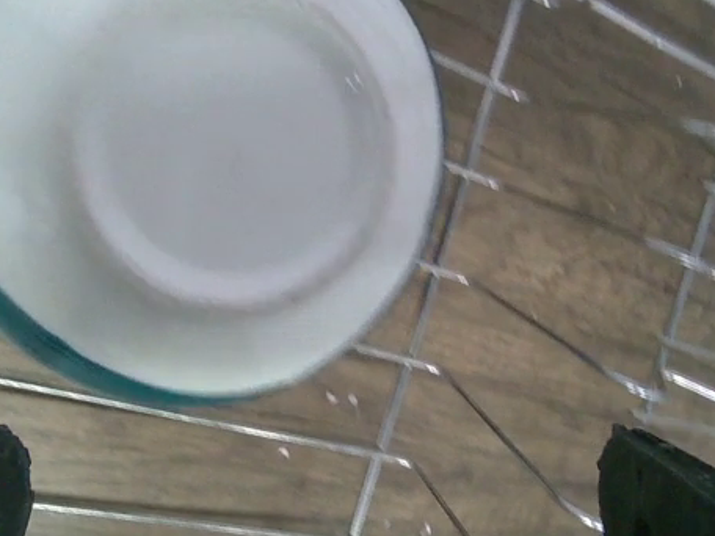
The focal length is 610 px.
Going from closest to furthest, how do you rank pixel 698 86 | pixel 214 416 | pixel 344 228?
1. pixel 344 228
2. pixel 214 416
3. pixel 698 86

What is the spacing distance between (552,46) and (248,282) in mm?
180

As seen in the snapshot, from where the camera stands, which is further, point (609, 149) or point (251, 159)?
point (609, 149)

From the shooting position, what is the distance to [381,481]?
229 mm

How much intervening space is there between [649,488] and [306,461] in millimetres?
146

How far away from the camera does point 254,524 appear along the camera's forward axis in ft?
0.69

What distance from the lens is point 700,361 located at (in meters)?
0.29

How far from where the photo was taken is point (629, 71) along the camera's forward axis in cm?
25.2

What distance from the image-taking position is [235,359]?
4.50 inches

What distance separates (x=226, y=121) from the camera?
99 millimetres

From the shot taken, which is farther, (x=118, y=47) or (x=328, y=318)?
(x=328, y=318)

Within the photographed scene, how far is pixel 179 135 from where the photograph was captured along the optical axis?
9.6 centimetres

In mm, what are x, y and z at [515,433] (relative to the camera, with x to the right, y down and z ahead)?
(62, 66, 253)

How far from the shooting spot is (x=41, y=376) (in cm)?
17.3

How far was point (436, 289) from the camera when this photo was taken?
0.746 feet

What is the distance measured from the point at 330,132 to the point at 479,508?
194 millimetres

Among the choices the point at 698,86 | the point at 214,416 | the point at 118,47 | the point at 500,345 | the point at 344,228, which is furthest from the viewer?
the point at 698,86

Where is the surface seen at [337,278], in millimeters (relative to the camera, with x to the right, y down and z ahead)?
(-4, 2, 116)

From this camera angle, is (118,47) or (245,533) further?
(245,533)

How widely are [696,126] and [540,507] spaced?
175 millimetres

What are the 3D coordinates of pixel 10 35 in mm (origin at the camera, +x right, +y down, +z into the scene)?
(-54, -37, 90)

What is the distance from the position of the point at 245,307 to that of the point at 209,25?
0.159ft

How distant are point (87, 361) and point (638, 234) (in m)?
0.23
